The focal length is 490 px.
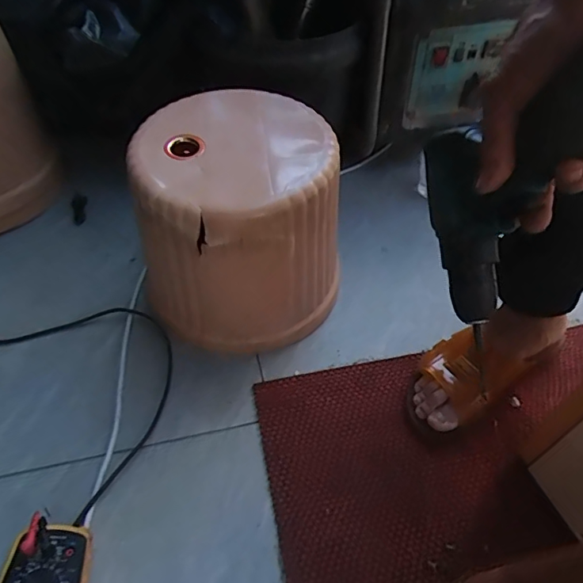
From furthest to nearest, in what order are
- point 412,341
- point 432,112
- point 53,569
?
point 432,112 > point 412,341 > point 53,569

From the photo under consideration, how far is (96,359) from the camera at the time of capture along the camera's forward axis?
68.1 centimetres

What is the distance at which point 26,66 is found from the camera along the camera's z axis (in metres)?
0.743

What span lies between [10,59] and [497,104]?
0.727 meters

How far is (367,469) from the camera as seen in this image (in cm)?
59.1

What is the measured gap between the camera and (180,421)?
0.621 m

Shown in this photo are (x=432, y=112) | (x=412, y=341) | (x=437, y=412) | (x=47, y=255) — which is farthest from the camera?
(x=432, y=112)

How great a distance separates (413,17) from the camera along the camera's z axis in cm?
74.7

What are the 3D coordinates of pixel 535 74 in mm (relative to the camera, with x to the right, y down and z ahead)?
(155, -138, 311)

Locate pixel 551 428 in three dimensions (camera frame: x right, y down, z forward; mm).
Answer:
(269, 142, 509)

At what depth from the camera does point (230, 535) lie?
54.7 centimetres

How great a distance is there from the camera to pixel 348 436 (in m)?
0.615

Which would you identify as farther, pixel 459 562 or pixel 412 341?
pixel 412 341

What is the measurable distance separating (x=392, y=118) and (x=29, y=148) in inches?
24.23

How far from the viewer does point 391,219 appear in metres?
0.883

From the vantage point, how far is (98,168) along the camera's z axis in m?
0.896

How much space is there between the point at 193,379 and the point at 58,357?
0.194 metres

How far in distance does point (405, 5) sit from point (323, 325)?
0.493 metres

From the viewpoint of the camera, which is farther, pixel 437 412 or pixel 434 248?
pixel 434 248

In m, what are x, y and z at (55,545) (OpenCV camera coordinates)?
(-0.236, 0.254, 0.494)

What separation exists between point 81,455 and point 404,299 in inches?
19.52

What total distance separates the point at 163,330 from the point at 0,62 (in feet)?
1.491

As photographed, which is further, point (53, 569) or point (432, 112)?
point (432, 112)
